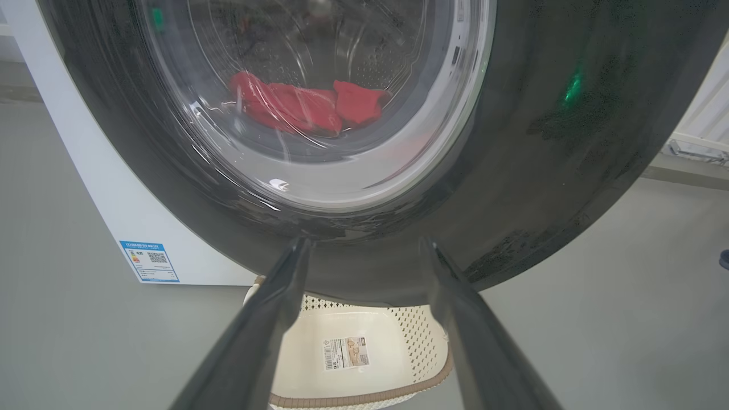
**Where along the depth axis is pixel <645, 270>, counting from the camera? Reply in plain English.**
It's 87.4 cm away.

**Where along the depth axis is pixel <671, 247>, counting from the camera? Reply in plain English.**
It's 100.0 cm away.

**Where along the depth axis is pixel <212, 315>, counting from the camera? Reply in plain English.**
It's 53.9 cm away.

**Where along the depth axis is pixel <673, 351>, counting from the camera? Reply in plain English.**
It's 65.1 cm away.

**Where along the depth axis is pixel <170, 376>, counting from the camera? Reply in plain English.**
It's 45.0 cm away.

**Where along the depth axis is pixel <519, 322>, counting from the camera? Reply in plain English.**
It's 64.9 cm away.

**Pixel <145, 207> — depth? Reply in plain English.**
It's about 41.6 cm away.

